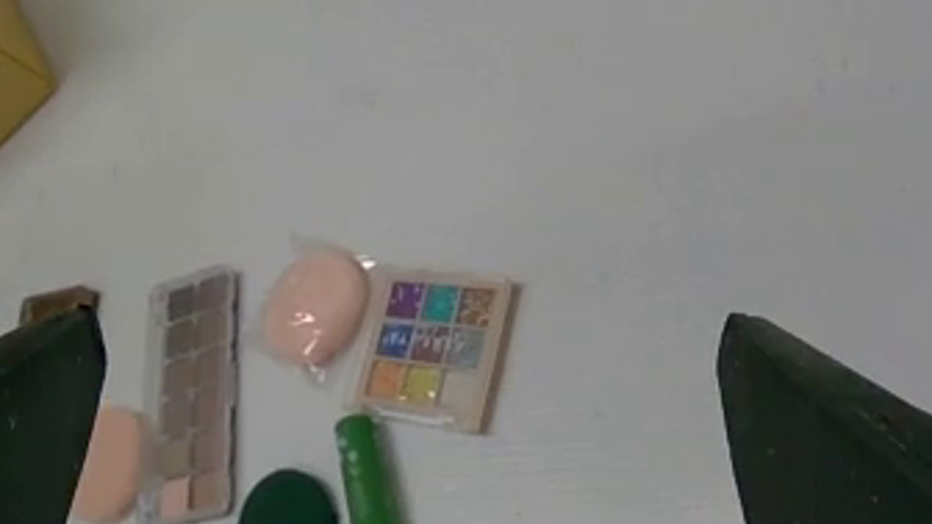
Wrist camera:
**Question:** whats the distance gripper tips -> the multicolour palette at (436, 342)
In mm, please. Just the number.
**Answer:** 343

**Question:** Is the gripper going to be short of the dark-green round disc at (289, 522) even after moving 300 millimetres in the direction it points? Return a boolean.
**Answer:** false

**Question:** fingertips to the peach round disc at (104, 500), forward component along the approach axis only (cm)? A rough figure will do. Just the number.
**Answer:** 15

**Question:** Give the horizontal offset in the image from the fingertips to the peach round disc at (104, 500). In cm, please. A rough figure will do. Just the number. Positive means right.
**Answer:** -17

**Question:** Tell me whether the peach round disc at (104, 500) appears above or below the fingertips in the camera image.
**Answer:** below

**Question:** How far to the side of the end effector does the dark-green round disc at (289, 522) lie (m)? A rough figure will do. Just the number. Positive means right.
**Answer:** -0.07

